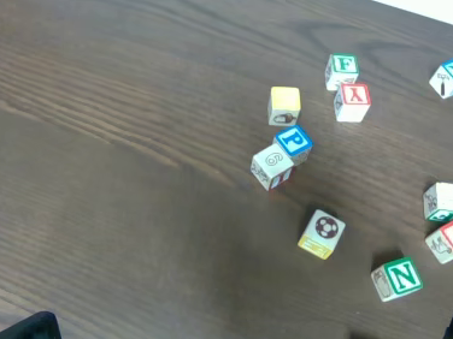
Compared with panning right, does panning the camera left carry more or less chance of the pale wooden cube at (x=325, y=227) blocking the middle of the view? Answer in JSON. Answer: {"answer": "less"}
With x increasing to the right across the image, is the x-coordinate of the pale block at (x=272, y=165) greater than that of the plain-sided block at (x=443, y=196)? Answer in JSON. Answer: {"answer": "no"}
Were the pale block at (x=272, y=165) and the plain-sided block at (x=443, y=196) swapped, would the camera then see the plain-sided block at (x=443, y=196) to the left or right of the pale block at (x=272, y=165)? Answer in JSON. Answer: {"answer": "left"}
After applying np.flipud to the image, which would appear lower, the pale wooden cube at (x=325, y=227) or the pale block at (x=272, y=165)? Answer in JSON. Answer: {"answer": "the pale block"}
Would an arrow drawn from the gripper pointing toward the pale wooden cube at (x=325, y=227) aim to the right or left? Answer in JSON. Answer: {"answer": "right"}
